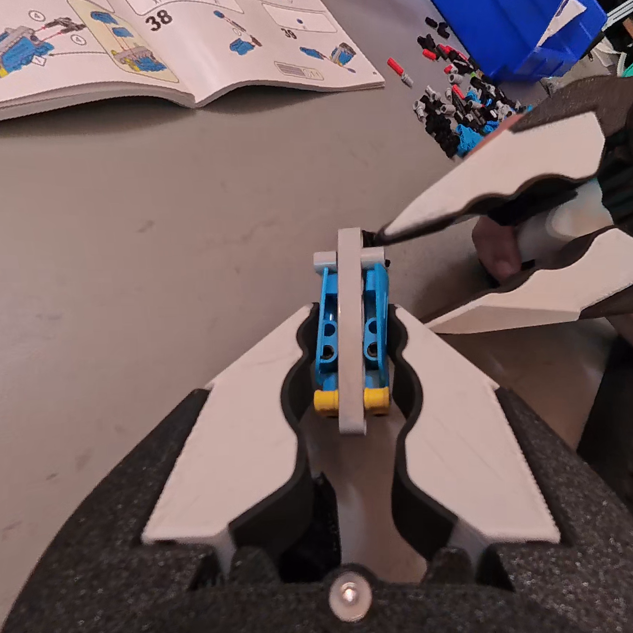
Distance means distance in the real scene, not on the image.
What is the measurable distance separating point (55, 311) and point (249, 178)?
0.111m

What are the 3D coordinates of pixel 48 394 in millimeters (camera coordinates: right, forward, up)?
(-81, 127, -25)

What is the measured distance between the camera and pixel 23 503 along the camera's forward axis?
11.3 cm

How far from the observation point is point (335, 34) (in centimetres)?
31.9

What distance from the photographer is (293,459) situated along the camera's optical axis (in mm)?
74

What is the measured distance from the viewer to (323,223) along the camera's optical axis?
0.221 m

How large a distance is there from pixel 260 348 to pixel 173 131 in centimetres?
14.1

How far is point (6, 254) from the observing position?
0.141 m

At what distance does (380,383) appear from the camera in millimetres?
122

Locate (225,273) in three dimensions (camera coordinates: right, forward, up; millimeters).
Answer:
(-38, 177, 18)

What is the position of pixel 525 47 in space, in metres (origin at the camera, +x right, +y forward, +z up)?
(0.233, 0.426, 0.293)

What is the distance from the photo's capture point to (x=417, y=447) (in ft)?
0.245

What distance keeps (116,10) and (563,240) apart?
241 mm

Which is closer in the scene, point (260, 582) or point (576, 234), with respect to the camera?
point (260, 582)

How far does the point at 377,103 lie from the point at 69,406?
0.962 feet

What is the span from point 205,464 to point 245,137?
7.57 inches

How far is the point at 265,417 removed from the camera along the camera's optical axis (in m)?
0.085

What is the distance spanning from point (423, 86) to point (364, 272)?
317 millimetres

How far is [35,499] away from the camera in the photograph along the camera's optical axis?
0.114 metres
